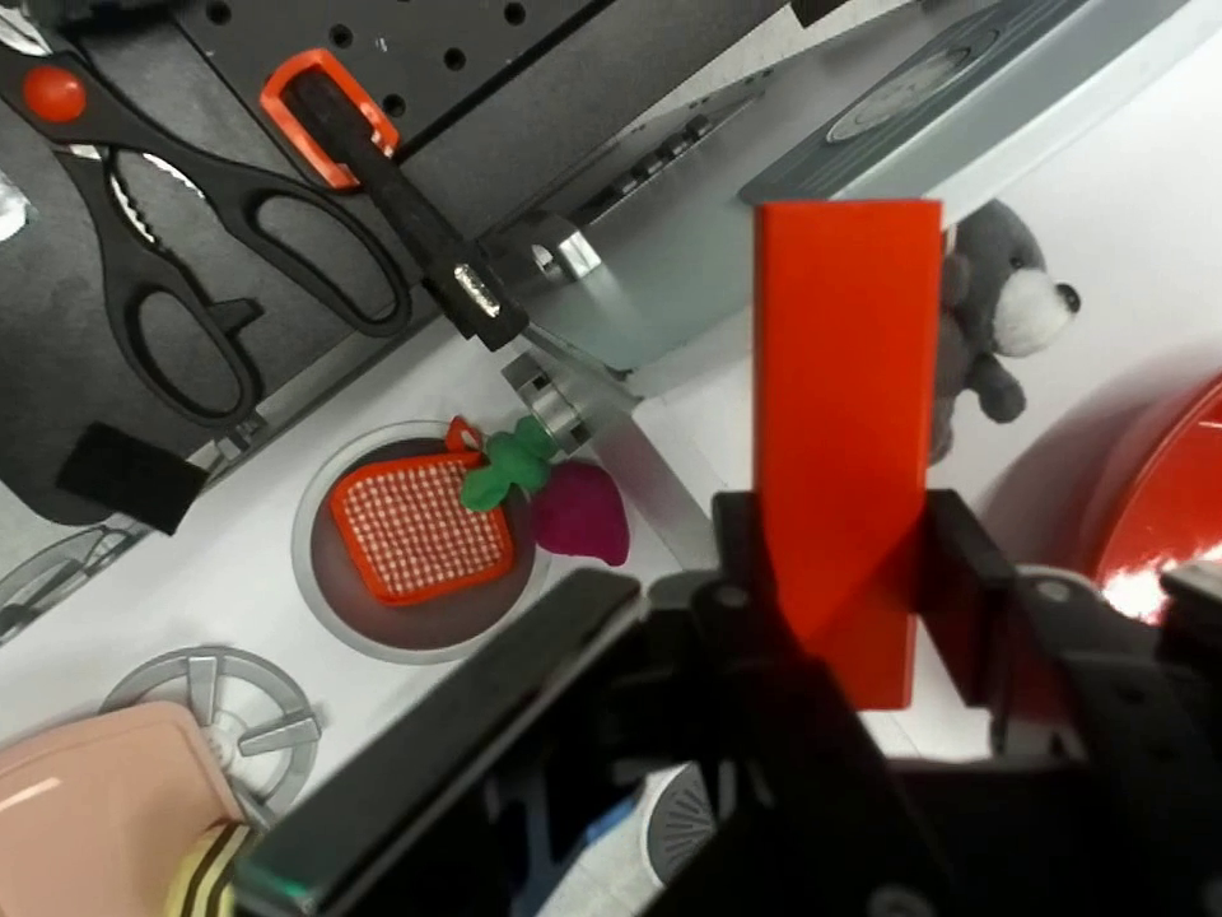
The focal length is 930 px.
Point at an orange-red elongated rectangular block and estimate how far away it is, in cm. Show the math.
Position in the image: (848, 344)
Opposite edges: (755, 452), (927, 455)
Span in pixels = √((927 − 755)² + (455 − 452)²) = 172 px
Real span ≈ 2.9 cm
Distance = focal length × real span / span in pixels = 930 × 2.9 / 172 = 15.7 cm
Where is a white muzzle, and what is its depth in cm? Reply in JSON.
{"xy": [1031, 315], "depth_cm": 20.4}
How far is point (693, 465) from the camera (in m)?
0.237
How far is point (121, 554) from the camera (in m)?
0.565
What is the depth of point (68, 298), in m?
0.302
